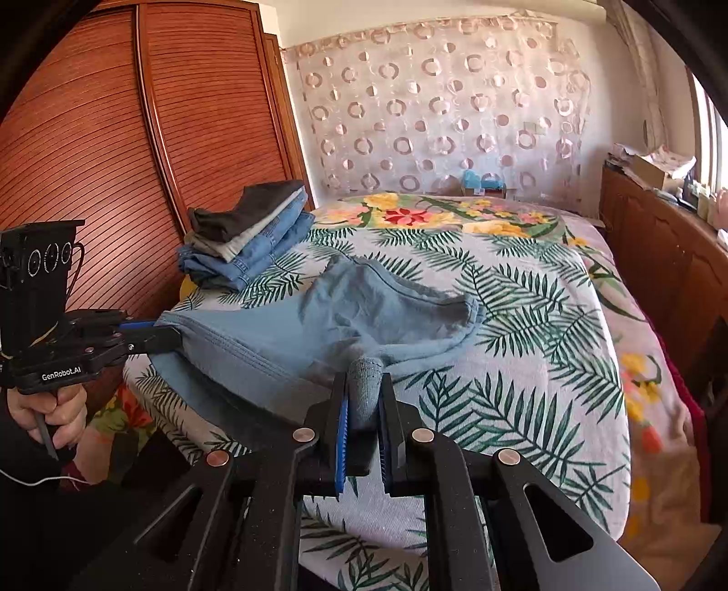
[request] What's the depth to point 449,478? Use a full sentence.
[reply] Point 449,478 is at a depth of 6.1 centimeters.
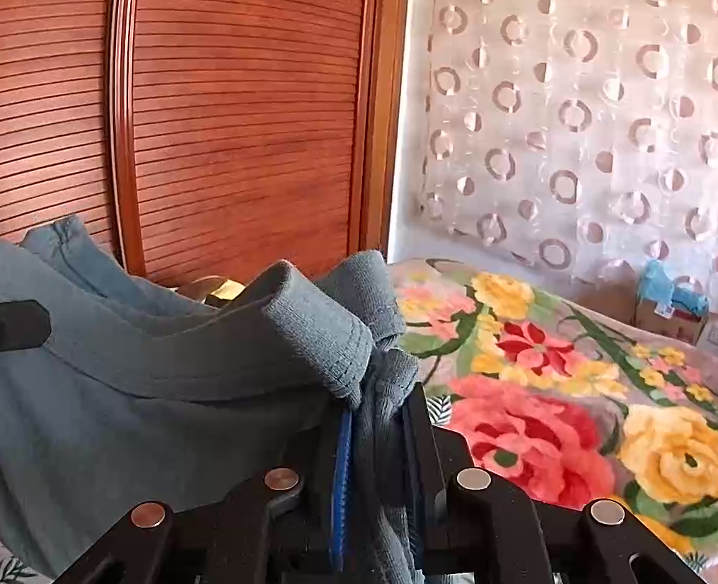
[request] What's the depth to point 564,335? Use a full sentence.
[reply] Point 564,335 is at a depth of 101.4 centimeters.
